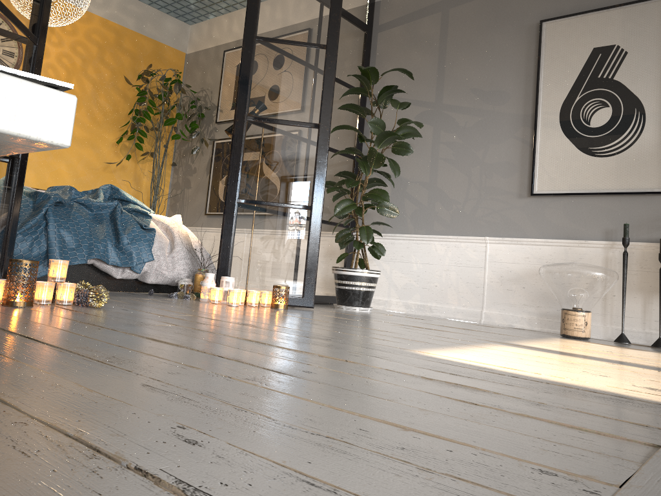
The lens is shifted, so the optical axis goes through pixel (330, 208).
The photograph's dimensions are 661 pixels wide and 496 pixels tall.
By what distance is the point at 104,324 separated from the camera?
77.7 inches

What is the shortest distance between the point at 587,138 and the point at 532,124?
1.30ft

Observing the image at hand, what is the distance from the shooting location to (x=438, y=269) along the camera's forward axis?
4229 millimetres

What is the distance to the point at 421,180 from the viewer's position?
4435mm

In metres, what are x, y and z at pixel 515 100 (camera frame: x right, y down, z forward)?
(1.31, -0.77, 4.04)

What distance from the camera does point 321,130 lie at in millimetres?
3813

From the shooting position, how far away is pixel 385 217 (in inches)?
181

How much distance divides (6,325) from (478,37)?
3692mm

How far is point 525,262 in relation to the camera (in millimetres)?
3834

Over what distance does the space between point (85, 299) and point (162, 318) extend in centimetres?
41

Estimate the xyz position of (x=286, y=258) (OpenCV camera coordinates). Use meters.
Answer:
(-0.29, 0.32, 3.72)

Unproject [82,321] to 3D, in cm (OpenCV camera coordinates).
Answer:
(-87, 40, 200)

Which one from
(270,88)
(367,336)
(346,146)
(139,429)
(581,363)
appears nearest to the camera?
(139,429)

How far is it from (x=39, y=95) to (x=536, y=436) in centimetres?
102

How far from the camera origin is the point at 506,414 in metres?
1.16

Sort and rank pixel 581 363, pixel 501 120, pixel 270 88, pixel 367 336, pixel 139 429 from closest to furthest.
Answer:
pixel 139 429 → pixel 581 363 → pixel 367 336 → pixel 270 88 → pixel 501 120

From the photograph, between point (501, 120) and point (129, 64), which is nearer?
point (501, 120)

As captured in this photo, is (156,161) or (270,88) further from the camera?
(156,161)

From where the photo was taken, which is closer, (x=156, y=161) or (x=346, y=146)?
(x=346, y=146)

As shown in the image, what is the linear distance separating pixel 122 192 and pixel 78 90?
6.95 ft

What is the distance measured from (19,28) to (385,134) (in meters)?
2.15

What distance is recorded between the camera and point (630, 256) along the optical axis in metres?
3.44

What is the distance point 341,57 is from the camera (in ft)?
15.2
